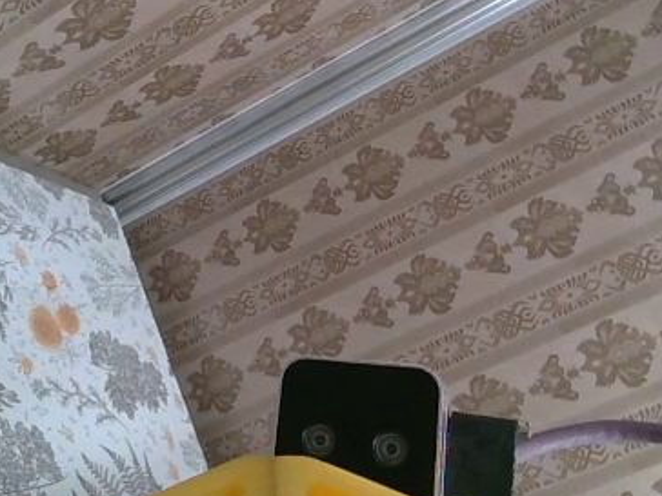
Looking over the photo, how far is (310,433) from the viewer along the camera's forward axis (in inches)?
7.11

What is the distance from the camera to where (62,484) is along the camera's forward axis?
1.700 feet

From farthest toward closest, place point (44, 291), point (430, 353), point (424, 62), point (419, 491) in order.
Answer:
1. point (424, 62)
2. point (430, 353)
3. point (44, 291)
4. point (419, 491)

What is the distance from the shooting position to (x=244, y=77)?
766mm

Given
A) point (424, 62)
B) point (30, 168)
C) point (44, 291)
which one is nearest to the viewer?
point (44, 291)

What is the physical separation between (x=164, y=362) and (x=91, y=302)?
0.411 ft

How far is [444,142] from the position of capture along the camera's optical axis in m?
0.802

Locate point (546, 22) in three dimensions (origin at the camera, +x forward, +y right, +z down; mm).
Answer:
(795, 235, -248)

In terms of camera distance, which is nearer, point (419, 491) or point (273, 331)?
point (419, 491)

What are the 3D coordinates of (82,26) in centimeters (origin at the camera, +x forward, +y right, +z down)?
(57.8, -21.1, -18.9)

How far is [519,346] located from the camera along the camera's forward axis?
2.456ft

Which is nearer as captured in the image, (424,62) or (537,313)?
(537,313)

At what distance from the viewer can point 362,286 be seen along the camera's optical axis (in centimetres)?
79.9

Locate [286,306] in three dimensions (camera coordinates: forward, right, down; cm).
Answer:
(81.7, -5.3, 6.6)

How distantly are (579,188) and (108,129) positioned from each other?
501 mm

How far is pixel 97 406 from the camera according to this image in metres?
0.607

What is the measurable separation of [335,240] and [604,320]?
0.951 ft

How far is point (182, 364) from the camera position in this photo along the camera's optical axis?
83.5cm

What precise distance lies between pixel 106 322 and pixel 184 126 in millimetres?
254

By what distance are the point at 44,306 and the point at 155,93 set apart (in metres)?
0.253

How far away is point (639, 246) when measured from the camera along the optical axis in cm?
73.7

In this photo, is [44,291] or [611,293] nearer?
[44,291]

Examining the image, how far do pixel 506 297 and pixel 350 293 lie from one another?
0.545 ft
